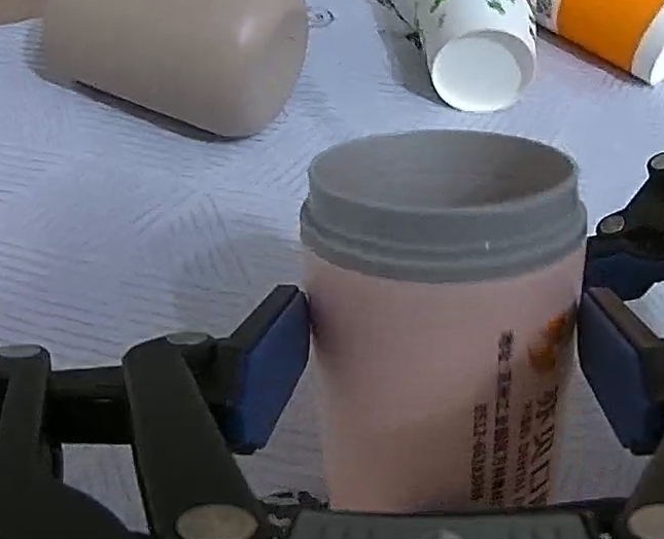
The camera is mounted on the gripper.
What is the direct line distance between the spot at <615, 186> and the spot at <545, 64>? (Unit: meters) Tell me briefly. The Euclidean distance from the spot at <615, 186> to the spot at <545, 64> measures 0.109 meters.
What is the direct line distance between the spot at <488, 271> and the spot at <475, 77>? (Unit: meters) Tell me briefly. The Euclidean distance from the spot at <488, 271> to the spot at <475, 77> measures 0.262 meters.
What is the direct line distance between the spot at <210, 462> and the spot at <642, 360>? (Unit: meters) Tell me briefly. The Euclidean distance from the spot at <210, 462> to the spot at <642, 360> measures 0.066 meters.
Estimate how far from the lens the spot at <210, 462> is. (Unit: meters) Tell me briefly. The depth of the spot at <210, 462> is 0.078 meters.
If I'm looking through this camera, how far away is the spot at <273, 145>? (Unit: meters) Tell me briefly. Measured from the camera, the spot at <273, 145> is 0.346 meters away.
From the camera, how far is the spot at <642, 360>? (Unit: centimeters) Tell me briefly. The spot at <642, 360> sits 10.8 centimeters from the camera.
